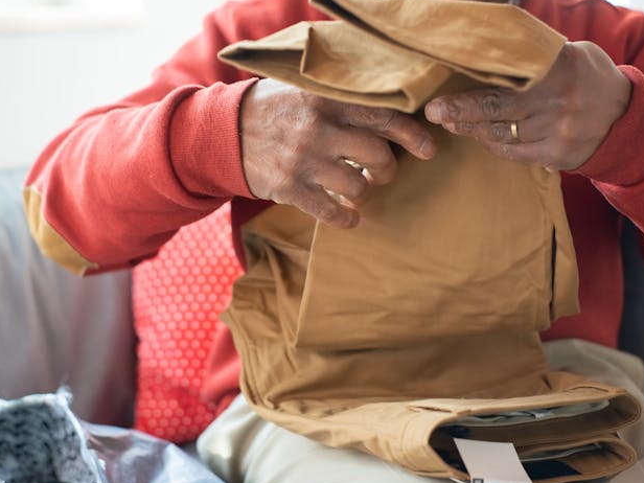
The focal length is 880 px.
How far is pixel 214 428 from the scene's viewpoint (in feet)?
3.17

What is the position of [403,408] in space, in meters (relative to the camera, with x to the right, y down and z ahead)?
(0.07, 0.14, 0.76)

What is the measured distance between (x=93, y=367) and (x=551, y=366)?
0.59m

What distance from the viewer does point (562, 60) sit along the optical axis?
0.66 m

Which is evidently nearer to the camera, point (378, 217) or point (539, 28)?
point (539, 28)

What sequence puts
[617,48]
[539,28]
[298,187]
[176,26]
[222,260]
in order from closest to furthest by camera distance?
[539,28] → [298,187] → [617,48] → [222,260] → [176,26]

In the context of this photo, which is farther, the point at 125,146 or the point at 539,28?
the point at 125,146

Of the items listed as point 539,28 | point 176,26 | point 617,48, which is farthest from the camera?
point 176,26

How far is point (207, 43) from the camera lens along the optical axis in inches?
38.6

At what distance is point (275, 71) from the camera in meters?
0.66

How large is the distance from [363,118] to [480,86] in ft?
0.34

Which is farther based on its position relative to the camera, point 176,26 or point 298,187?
point 176,26

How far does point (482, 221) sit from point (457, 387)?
0.60 feet

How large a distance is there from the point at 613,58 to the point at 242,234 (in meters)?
0.44

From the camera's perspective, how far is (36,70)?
1407mm

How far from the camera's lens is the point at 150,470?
941mm

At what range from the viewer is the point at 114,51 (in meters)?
1.56

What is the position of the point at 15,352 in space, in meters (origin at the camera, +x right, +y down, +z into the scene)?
(-0.37, 0.13, 1.07)

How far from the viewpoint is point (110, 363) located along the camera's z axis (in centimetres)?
119

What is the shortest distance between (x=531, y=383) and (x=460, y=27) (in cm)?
40

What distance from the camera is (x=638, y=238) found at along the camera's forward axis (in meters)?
1.00

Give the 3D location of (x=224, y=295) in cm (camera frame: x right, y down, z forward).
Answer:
(-13, 7, 116)

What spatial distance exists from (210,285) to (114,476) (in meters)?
0.32
